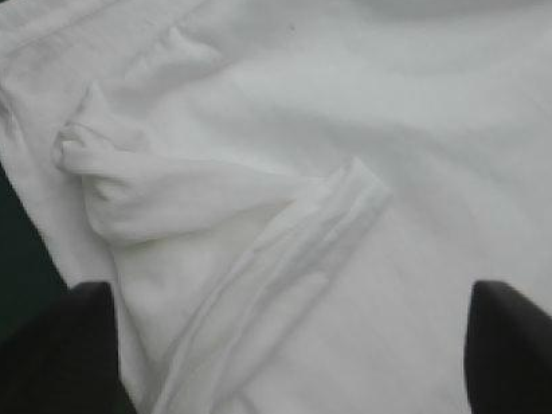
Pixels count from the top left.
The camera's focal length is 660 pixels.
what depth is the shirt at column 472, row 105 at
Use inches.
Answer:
about 11.5 inches
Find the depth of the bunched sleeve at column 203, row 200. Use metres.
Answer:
about 0.270 metres
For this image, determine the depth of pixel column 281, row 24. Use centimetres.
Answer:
about 28.7 centimetres
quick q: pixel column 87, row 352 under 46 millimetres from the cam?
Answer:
no
